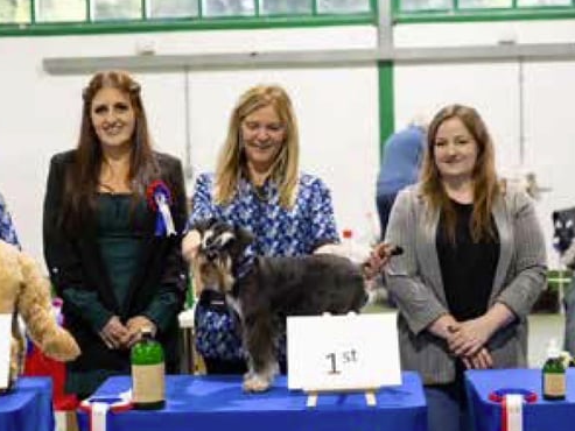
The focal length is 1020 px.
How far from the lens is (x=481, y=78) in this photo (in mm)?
9214

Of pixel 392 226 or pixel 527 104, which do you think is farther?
pixel 527 104

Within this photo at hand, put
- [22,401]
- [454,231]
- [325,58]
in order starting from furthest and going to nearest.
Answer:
[325,58] > [454,231] > [22,401]

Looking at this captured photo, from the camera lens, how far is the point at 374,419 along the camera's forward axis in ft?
7.24

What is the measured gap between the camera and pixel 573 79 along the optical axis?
9.20 m

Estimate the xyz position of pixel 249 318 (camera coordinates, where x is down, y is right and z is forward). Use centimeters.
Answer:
(24, -9, 236)

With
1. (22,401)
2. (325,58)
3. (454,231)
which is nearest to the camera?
(22,401)

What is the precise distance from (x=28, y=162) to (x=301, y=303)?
728 cm

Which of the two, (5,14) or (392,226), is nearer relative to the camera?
(392,226)

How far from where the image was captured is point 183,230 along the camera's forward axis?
294 centimetres

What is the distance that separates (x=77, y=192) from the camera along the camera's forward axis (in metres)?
2.82

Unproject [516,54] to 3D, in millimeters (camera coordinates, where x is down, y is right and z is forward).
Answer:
(-1434, 2028, 9139)

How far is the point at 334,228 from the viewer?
269 cm

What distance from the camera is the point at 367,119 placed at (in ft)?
30.4

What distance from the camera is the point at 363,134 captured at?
30.5ft

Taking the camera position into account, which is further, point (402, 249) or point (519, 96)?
point (519, 96)

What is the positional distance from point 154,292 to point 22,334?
0.49 m

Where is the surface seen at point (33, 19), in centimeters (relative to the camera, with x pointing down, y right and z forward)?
(-179, -232, 927)

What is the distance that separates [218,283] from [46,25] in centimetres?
741

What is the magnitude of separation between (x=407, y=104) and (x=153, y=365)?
7.23 meters

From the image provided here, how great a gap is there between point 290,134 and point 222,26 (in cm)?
678

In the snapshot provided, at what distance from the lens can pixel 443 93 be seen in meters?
9.22

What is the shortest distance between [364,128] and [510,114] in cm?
132
